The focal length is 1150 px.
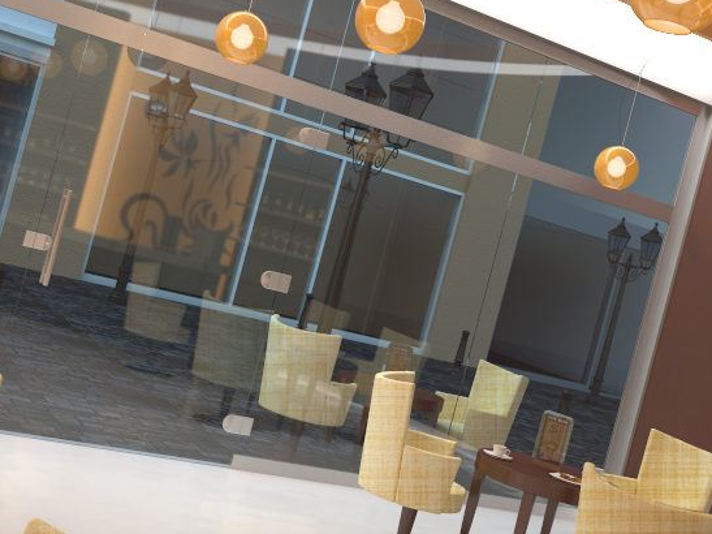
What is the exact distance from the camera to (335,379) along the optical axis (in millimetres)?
8109

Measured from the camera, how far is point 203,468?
7654 millimetres

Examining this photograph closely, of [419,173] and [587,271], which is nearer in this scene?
[419,173]

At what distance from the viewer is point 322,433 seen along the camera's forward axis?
8.12 meters

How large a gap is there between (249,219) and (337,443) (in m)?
1.74

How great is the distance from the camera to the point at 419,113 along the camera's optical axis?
26.7 feet

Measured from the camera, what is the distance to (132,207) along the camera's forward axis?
7.32 m

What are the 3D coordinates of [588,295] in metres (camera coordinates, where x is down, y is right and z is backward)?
(0.22, 1.83, -9.00)

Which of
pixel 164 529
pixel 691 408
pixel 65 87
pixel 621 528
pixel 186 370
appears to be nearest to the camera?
pixel 621 528

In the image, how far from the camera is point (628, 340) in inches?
363

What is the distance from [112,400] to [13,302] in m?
0.90

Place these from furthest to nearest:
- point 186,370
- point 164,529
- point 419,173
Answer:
1. point 419,173
2. point 186,370
3. point 164,529

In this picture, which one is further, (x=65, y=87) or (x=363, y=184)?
(x=363, y=184)

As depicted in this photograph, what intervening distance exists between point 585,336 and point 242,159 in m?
3.18

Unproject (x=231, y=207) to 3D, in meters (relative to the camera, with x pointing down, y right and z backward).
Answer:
(-0.39, -0.82, -7.61)

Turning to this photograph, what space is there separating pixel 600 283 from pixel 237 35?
3966 mm

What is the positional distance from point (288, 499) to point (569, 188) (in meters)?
3.24

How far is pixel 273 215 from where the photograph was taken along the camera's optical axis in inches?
305

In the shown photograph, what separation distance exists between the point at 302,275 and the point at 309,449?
1235 mm

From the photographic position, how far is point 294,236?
7.83 meters

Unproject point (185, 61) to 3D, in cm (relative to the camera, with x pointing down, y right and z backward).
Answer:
(-130, -108, -733)

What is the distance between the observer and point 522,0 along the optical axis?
828 centimetres

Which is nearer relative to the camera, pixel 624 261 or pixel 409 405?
pixel 409 405
